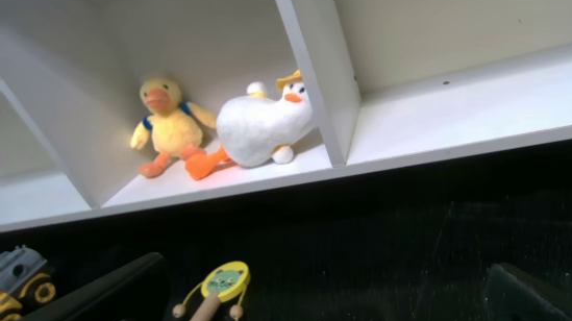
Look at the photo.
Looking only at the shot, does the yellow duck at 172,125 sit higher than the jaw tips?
Yes.
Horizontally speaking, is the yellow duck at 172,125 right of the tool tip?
No.
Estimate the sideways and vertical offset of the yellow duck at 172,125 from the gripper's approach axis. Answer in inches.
To center the yellow duck at 172,125 on the tool axis, the gripper moves 8.6 inches to the left and 4.0 inches down.
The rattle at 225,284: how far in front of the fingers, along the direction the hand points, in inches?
Close to 6.5 inches.
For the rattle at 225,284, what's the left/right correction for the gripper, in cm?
10.9 centimeters to the left to line up with the rattle at 225,284.
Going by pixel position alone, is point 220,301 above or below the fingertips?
In the picture, point 220,301 is below the fingertips.
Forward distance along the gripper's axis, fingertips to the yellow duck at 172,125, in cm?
Around 34.2 centimeters to go.
